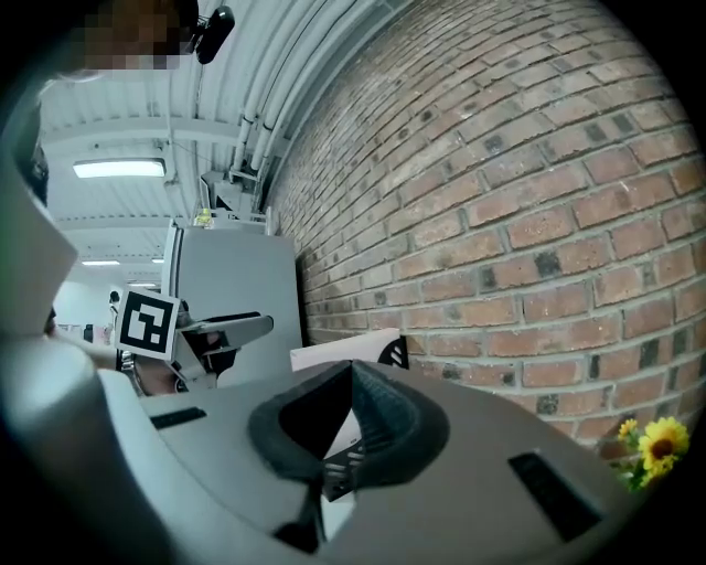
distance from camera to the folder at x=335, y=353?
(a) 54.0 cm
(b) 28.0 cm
b
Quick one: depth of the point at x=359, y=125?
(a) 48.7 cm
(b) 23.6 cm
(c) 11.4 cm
a
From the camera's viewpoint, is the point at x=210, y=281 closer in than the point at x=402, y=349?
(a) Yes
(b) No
b
